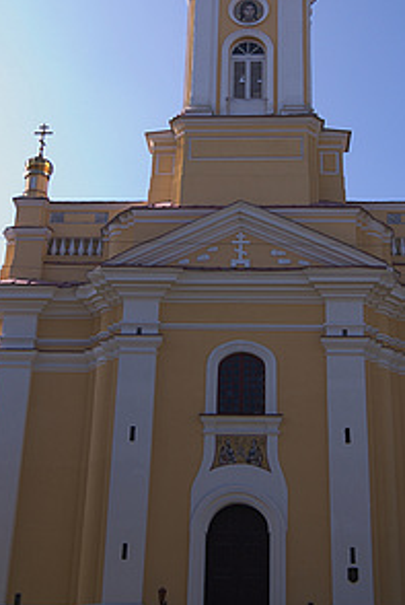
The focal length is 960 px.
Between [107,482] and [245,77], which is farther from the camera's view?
[245,77]

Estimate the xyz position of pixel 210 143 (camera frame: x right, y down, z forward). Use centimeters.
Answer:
(22, -424, 2548)

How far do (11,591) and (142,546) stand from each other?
320cm

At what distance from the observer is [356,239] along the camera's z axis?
2387cm

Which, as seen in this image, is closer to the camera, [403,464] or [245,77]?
[403,464]

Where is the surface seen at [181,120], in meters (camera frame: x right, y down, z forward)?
(-0.54, -4.86, 25.62)

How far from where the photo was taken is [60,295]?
79.1 ft

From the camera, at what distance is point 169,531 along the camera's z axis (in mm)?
21123

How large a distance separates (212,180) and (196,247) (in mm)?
2554

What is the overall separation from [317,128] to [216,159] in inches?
113

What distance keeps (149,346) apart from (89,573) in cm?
510

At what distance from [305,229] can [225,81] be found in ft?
19.5

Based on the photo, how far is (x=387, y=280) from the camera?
22700 millimetres

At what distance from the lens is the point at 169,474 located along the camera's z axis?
21.6m

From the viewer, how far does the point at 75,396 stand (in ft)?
77.0

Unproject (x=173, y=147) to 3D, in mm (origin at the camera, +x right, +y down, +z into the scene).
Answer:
(-785, -4273, 26434)

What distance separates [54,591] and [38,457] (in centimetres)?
307

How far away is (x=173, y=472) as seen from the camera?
851 inches

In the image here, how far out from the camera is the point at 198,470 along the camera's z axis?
21574 millimetres

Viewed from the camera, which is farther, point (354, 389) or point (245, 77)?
point (245, 77)

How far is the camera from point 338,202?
25.3 meters
